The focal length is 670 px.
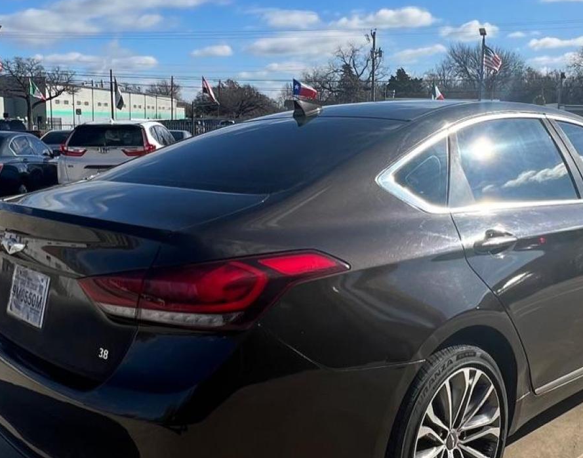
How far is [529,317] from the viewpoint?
9.08ft

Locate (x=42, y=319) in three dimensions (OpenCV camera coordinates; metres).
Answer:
(-0.86, 0.31, 2.42)

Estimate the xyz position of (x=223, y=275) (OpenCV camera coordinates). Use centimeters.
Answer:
(-20, 14, 200)

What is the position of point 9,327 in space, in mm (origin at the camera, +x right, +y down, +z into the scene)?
(-1059, 371, 2635)

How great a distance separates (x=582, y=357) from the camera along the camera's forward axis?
318cm

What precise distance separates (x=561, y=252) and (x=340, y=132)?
1.13m

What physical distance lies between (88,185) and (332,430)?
5.01ft

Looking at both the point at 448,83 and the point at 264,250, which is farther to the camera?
the point at 448,83

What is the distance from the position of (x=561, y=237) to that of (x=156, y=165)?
188 cm

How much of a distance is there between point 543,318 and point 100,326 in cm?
182

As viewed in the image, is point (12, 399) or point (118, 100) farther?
point (118, 100)

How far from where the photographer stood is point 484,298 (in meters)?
2.52

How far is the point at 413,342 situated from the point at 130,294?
3.08ft

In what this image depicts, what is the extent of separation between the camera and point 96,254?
7.22 ft

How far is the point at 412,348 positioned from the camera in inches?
89.2

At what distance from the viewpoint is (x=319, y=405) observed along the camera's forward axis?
208 centimetres

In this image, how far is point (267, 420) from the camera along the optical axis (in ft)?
6.58

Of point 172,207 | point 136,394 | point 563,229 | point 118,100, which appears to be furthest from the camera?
point 118,100

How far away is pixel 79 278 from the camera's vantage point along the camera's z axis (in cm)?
224

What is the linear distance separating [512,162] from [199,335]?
182 cm

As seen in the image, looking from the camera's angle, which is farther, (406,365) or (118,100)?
(118,100)

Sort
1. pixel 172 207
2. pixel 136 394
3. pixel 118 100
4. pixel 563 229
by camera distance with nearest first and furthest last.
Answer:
pixel 136 394 < pixel 172 207 < pixel 563 229 < pixel 118 100

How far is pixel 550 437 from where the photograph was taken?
3367 millimetres
